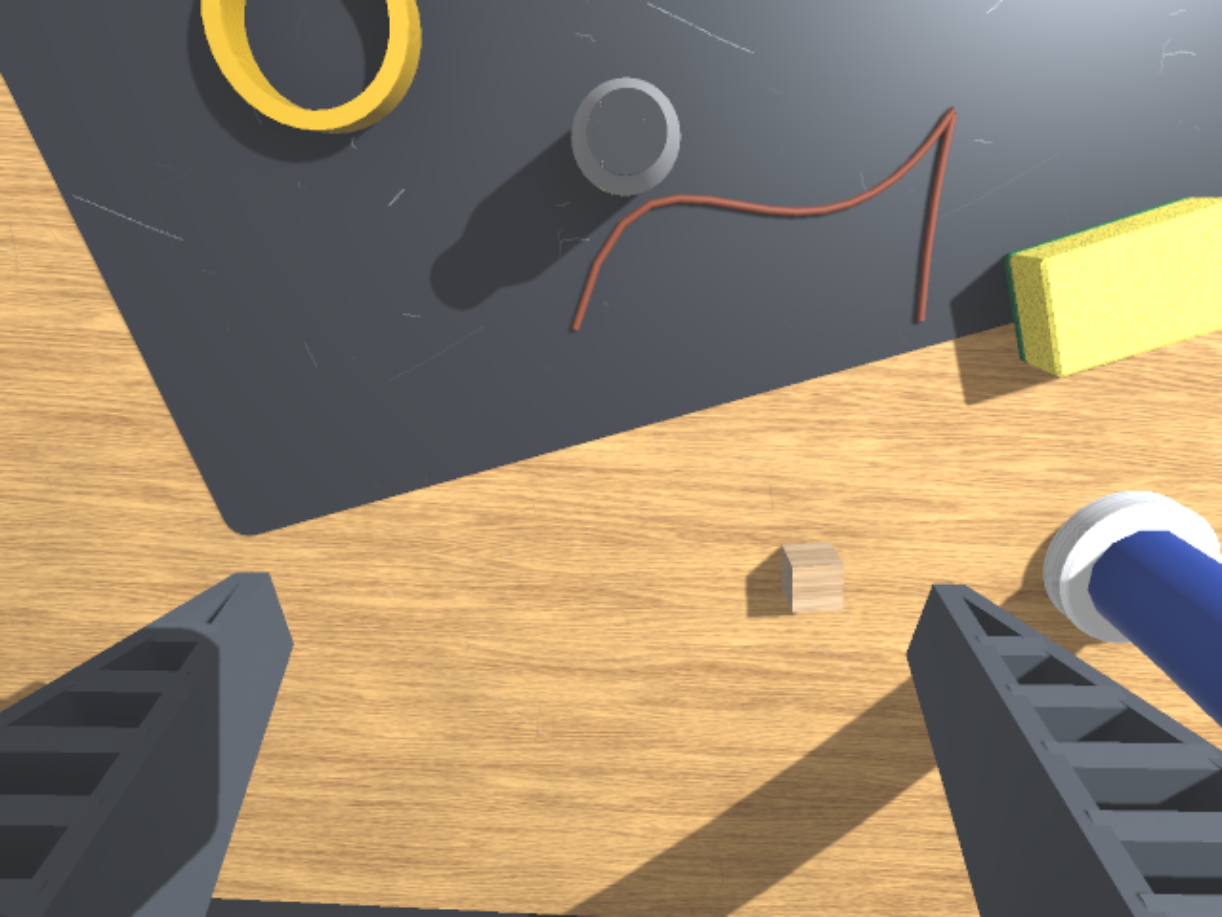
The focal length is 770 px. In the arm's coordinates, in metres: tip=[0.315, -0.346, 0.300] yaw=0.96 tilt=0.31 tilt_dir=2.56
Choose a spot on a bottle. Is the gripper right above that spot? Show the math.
Bottle: at (625, 136)
Going straight down, the gripper lands at: (612, 305)
Gap right in the image ≈ 0.004 m
Gap up in the image ≈ 0.076 m
Image right, in the arm's axes = (cos(yaw), sin(yaw)) = (cos(0.96), sin(0.96)) = (0.574, 0.819)
Image up, in the arm's axes = (-sin(yaw), cos(yaw)) = (-0.819, 0.574)
Move = gap right × image right + gap up × image up = 0.004 × (0.574, 0.819) + 0.076 × (-0.819, 0.574) = (-0.060, 0.047) m
New position = tip + move = (0.315, -0.346) + (-0.060, 0.047) = (0.255, -0.299) m
Distance to move = √((-0.060)² + 0.047²) = 0.076 m
Lined up (within 0.02 m)? 0.076 ≥ 0.02, so no
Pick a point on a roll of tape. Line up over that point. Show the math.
Roll of tape: at (272, 102)
Going straight down, the gripper lands at: (612, 305)
Gap right in the image ≈ -0.159 m
Gap up in the image ≈ 0.093 m
Image right, in the arm's axes = (cos(yaw), sin(yaw)) = (cos(0.96), sin(0.96)) = (0.574, 0.819)
Image up, in the arm's axes = (-sin(yaw), cos(yaw)) = (-0.819, 0.574)
Move = gap right × image right + gap up × image up = -0.159 × (0.574, 0.819) + 0.093 × (-0.819, 0.574) = (-0.167, -0.077) m
New position = tip + move = (0.315, -0.346) + (-0.167, -0.077) = (0.148, -0.423) m
Distance to move = √((-0.167)² + (-0.077)²) = 0.184 m
Lined up already (within 0.02 m)? 0.184 ≥ 0.02, so no
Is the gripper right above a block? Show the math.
Block: at (812, 577)
Going straight down, the gripper lands at: (612, 305)
Gap right in the image ≈ 0.117 m
Gap up in the image ≈ -0.145 m
Image right, in the arm's axes = (cos(yaw), sin(yaw)) = (cos(0.96), sin(0.96)) = (0.574, 0.819)
Image up, in the arm's axes = (-sin(yaw), cos(yaw)) = (-0.819, 0.574)
Move = gap right × image right + gap up × image up = 0.117 × (0.574, 0.819) + (-0.145) × (-0.819, 0.574) = (0.186, 0.013) m
New position = tip + move = (0.315, -0.346) + (0.186, 0.013) = (0.501, -0.333) m
Distance to move = √(0.186² + 0.013²) = 0.186 m
Lined up (within 0.02 m)? 0.186 ≥ 0.02, so no
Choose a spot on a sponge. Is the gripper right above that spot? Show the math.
Sponge: at (1119, 287)
Going straight down, the gripper lands at: (612, 305)
Gap right in the image ≈ 0.243 m
Gap up in the image ≈ 0.019 m
Image right, in the arm's axes = (cos(yaw), sin(yaw)) = (cos(0.96), sin(0.96)) = (0.574, 0.819)
Image up, in the arm's axes = (-sin(yaw), cos(yaw)) = (-0.819, 0.574)
Move = gap right × image right + gap up × image up = 0.243 × (0.574, 0.819) + 0.019 × (-0.819, 0.574) = (0.124, 0.210) m
New position = tip + move = (0.315, -0.346) + (0.124, 0.210) = (0.439, -0.136) m
Distance to move = √(0.124² + 0.210²) = 0.244 m
Lined up (within 0.02 m)? 0.244 ≥ 0.02, so no
